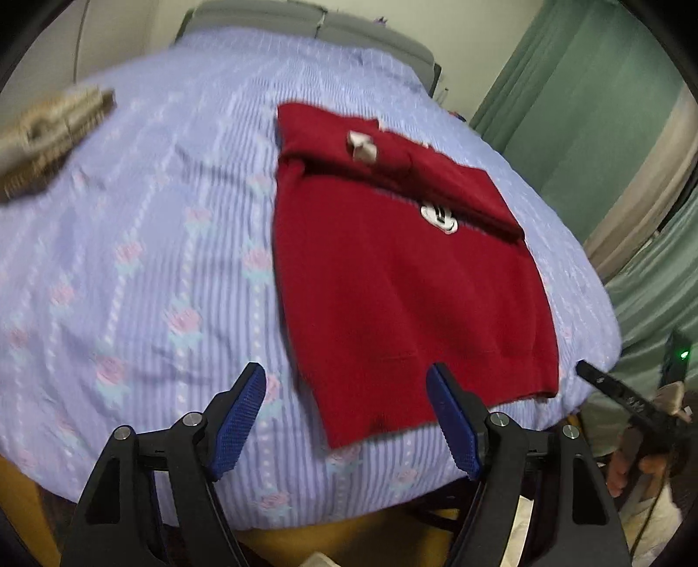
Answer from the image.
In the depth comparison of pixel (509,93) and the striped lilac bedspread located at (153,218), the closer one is the striped lilac bedspread located at (153,218).
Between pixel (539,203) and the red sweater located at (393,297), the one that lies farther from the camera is pixel (539,203).
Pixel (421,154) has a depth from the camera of 29.0 cm.
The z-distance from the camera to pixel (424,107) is 71.8 cm.
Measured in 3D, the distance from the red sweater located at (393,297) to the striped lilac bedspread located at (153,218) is 19.8 cm.
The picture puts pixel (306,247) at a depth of 18.5 cm.
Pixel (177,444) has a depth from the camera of 5.7 cm.
